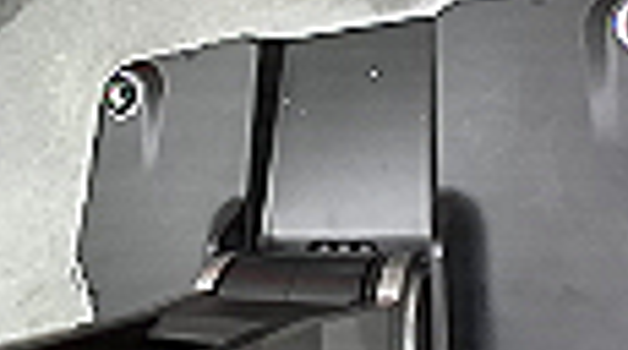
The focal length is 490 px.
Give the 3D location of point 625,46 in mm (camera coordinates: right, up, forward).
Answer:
(250, 103, 376)

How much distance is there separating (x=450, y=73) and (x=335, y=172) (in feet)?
0.494

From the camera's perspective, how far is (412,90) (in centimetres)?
49.5

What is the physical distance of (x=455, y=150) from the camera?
421mm

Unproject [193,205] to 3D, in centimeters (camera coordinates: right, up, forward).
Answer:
(-12.6, -3.2, 53.2)

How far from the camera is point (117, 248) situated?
0.567 metres

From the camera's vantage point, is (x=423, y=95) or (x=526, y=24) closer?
(x=526, y=24)

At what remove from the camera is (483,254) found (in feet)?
1.278

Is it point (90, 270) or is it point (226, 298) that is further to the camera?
point (90, 270)

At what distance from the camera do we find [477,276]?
38.7 cm

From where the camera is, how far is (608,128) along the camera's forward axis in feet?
1.230

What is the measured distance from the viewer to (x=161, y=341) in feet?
0.938

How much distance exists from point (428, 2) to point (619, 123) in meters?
0.430

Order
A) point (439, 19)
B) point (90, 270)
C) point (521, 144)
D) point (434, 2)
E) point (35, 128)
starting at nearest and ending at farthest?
point (521, 144) → point (439, 19) → point (90, 270) → point (434, 2) → point (35, 128)

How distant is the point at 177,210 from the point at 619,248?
0.418m

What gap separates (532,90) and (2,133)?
3.724 feet

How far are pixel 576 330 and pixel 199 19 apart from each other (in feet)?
2.639

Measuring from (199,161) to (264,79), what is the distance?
0.374 ft

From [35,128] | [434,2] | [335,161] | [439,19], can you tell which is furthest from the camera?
[35,128]

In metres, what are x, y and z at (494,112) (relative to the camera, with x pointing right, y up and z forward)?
(0.155, 0.054, 0.414)

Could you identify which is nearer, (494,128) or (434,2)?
(494,128)

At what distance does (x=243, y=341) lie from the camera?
22.8 cm

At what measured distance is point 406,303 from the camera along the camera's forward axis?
0.334 metres
